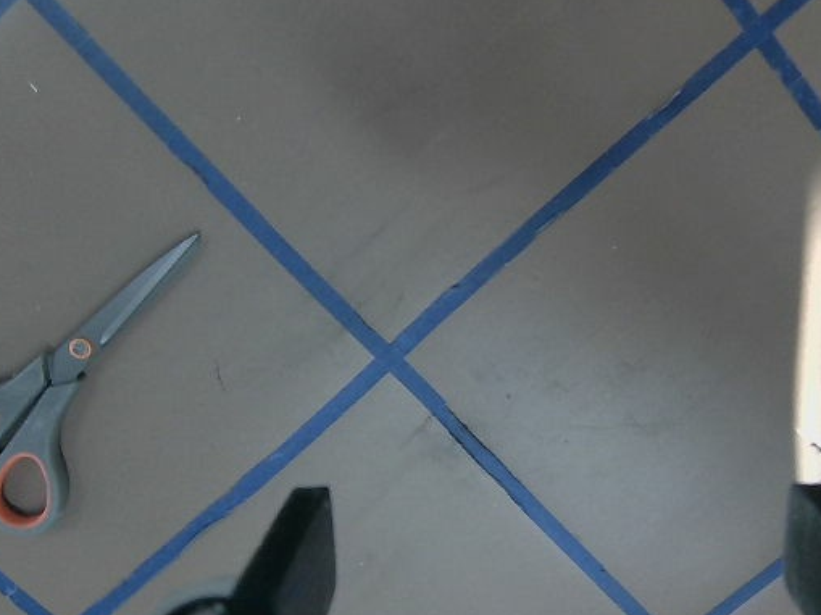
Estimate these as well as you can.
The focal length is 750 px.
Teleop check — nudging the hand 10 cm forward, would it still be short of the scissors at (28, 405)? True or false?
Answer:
True
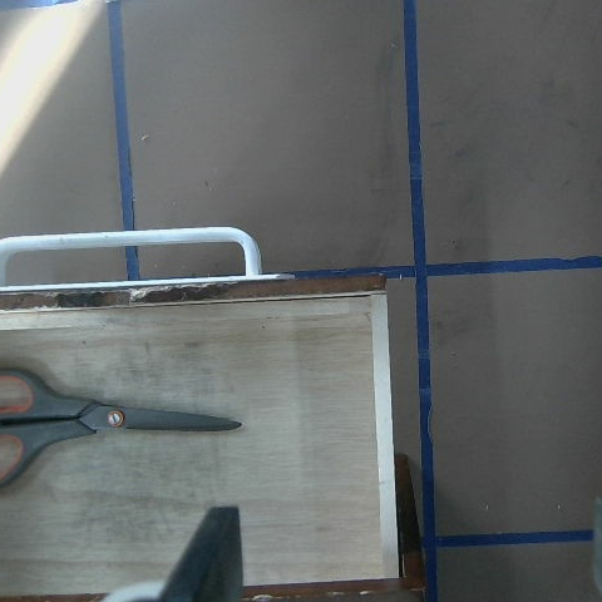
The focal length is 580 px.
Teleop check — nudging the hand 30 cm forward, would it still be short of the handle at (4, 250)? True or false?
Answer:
False
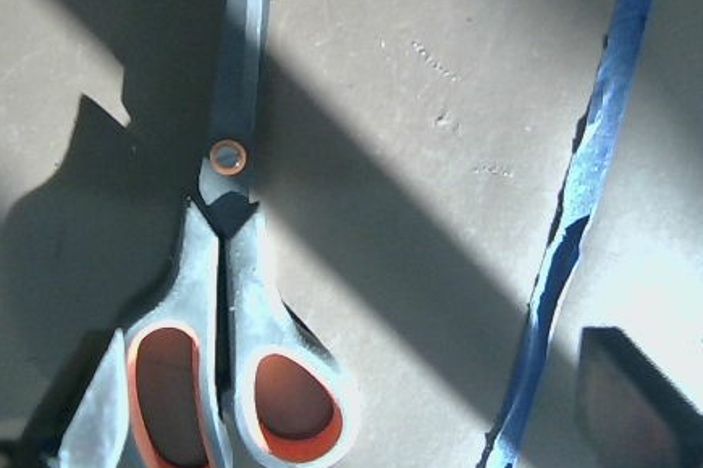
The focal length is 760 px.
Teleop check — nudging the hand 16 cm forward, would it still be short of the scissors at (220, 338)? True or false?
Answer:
False
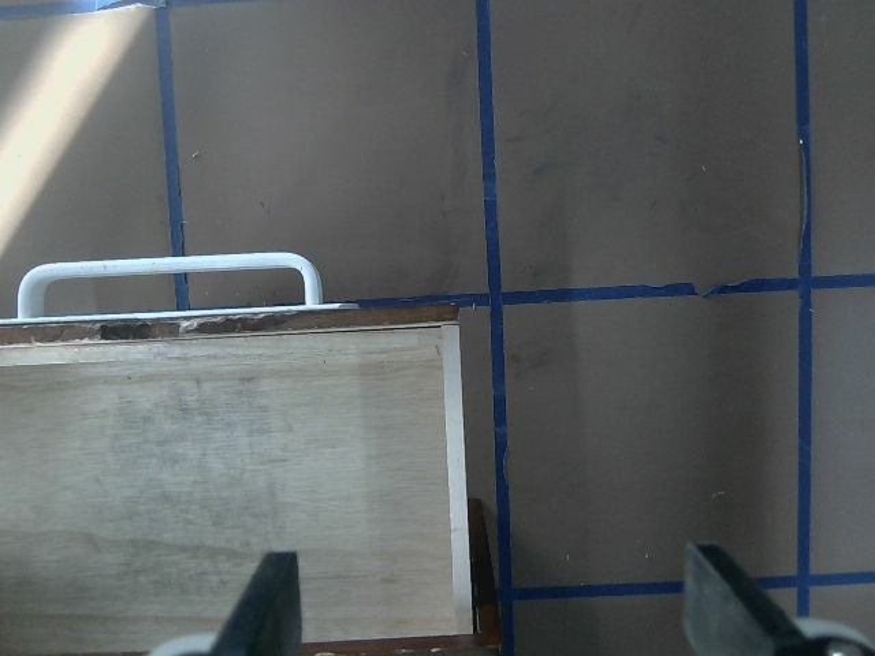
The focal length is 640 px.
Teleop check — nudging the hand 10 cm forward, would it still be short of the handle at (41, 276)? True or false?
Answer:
True
